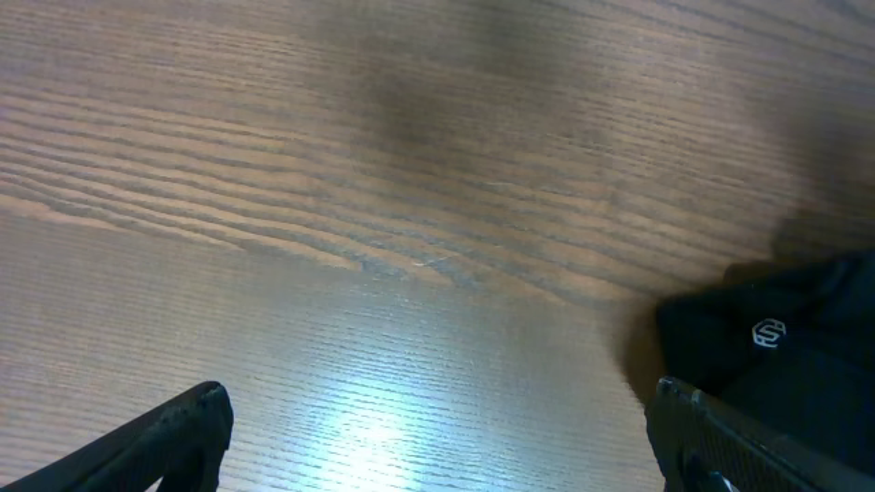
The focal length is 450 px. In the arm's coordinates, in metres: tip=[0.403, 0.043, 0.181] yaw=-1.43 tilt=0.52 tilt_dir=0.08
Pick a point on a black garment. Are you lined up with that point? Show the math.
Black garment: at (770, 336)
Spot straight below the gripper: (428, 318)
Gap right in the picture ≈ 0.212 m
Gap up in the picture ≈ -0.008 m
Picture right, in the arm's axes = (cos(yaw), sin(yaw)) = (cos(-1.43), sin(-1.43)) = (0.140, -0.990)
Picture up, in the arm's axes = (-sin(yaw), cos(yaw)) = (0.990, 0.140)
Move = gap right × picture right + gap up × picture up = 0.212 × (0.140, -0.990) + (-0.008) × (0.990, 0.140) = (0.022, -0.211) m
New position = tip + move = (0.403, 0.043) + (0.022, -0.211) = (0.425, -0.168) m
Length of the move = √(0.022² + (-0.211)²) = 0.212 m
Lined up (within 0.02 m)? 0.212 ≥ 0.02, so no
